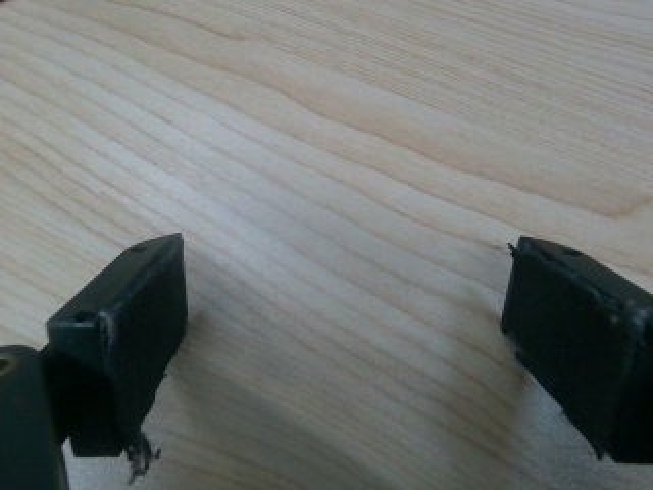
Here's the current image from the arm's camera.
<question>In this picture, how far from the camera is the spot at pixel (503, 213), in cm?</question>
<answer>12.1 cm or so.</answer>
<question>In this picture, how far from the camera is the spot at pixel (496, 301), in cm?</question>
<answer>Looks like 10.9 cm.</answer>
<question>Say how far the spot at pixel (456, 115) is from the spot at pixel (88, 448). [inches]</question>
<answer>Approximately 4.9 in.</answer>
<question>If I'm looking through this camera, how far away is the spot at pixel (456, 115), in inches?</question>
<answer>I'd estimate 5.4 in.</answer>
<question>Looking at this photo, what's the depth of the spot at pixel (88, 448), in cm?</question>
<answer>About 6.4 cm.</answer>
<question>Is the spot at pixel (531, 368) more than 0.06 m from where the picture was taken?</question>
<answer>yes</answer>
